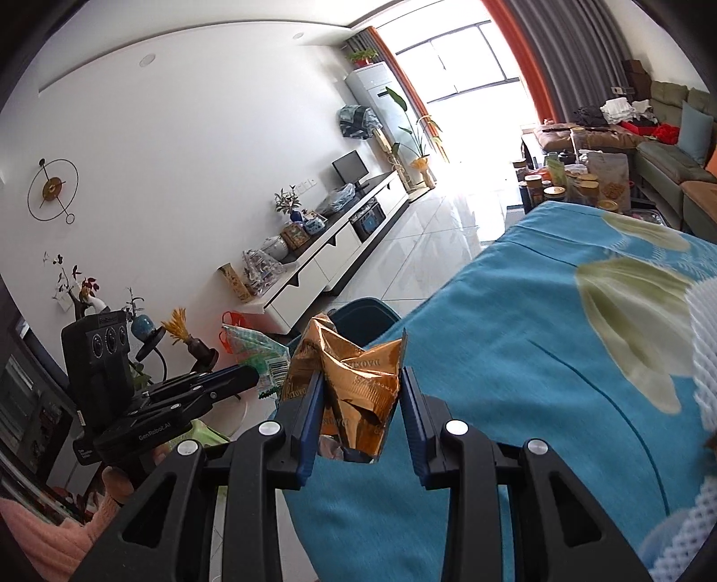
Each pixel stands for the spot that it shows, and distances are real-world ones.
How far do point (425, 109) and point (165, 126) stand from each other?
2858 mm

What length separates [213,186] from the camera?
1.577m

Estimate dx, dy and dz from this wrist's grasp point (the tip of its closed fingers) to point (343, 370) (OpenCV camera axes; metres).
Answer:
(-0.009, -0.010, -0.011)

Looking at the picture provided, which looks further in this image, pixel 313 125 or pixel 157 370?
pixel 313 125

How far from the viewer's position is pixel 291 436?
79 mm

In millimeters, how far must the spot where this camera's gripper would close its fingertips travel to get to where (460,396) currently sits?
82

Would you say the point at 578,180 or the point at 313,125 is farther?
the point at 313,125

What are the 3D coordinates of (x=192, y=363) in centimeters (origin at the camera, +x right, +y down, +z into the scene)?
(-104.2, 32.7, 146.0)

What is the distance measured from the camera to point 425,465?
2.73 inches

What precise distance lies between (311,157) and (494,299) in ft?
8.181

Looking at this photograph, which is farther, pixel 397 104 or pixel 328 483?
pixel 397 104

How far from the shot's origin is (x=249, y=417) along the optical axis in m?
1.392

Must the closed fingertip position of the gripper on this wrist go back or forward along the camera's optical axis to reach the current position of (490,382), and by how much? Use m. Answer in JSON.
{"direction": "forward", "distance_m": 0.040}

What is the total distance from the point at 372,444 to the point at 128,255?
1.822 meters

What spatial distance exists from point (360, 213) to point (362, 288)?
0.686 m

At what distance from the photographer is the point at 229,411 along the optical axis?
1493 mm

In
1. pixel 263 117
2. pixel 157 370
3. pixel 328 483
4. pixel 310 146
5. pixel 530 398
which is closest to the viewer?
pixel 530 398

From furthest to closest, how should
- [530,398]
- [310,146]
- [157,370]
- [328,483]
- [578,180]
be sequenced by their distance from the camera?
[310,146]
[157,370]
[578,180]
[328,483]
[530,398]

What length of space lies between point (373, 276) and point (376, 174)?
1515 mm

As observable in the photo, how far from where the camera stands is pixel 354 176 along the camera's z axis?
8.222 ft

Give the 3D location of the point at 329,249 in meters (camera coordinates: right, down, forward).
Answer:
(-0.222, -0.437, 1.919)

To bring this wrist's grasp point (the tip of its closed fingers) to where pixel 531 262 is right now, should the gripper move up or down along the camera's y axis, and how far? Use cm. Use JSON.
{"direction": "up", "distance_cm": 8.4}

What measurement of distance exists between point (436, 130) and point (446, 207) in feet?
4.432

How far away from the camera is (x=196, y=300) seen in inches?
60.25

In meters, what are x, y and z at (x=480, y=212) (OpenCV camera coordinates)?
(0.968, -0.798, 1.989)

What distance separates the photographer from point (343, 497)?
5.98 inches

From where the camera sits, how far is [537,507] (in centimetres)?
4.5
